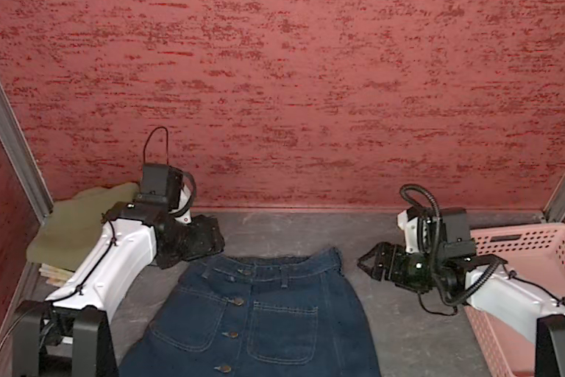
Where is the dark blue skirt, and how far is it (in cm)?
(267, 357), 98.6 cm
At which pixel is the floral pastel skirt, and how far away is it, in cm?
(47, 269), 109.4 cm
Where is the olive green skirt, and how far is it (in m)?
(69, 227), 1.151 m
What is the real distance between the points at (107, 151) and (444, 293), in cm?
77.4
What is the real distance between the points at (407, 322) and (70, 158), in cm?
79.8
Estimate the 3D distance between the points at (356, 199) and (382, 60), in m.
0.362
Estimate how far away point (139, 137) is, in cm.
111.6
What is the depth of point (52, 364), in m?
0.559
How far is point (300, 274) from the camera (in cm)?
111.2
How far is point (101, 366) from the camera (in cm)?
54.0
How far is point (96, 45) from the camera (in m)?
0.961
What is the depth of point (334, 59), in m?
0.974
